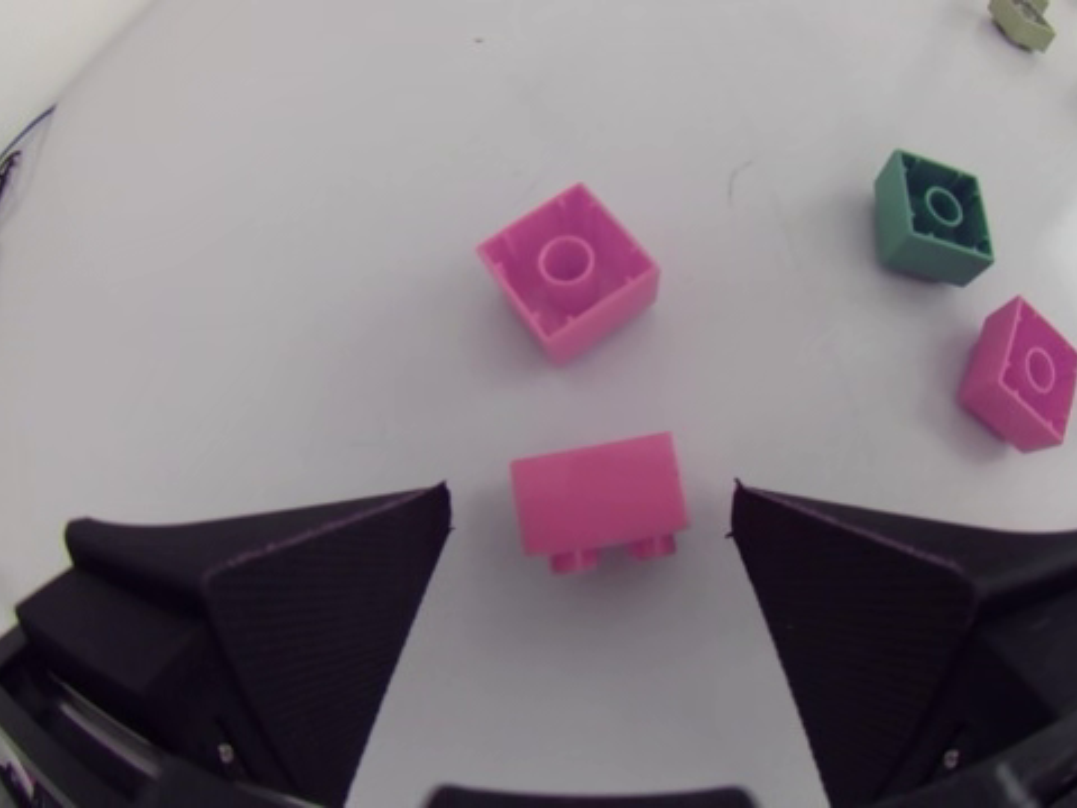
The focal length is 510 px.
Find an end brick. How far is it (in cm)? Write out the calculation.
Position in the image: (600, 499)
Opposite edges: (518, 520), (679, 491)
Apparent size = sqrt((679 - 518)^2 + (520 - 491)^2) = 164 px
Actual size ≈ 3.0 cm
Distance = focal length * actual size / apparent size = 510 * 3.0 / 164 = 9.3 cm
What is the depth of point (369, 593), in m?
0.071
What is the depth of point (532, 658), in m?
0.111
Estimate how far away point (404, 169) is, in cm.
15.5
